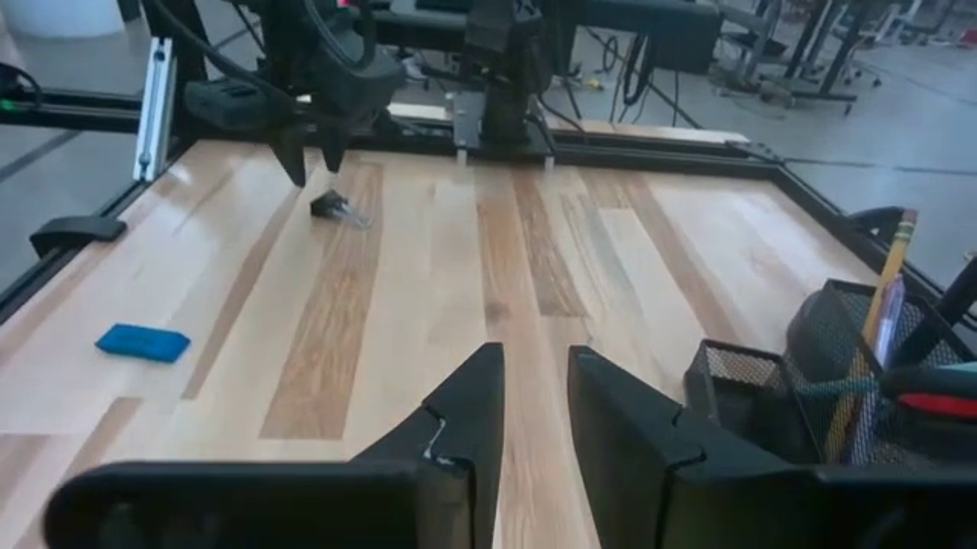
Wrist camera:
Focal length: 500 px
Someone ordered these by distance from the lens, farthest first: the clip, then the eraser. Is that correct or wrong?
correct
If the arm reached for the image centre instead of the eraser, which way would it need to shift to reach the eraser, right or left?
left
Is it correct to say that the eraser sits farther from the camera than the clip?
no
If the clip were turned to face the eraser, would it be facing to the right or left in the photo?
left
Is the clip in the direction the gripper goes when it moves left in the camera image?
yes
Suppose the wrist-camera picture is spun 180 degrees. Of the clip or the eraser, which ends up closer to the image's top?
the eraser
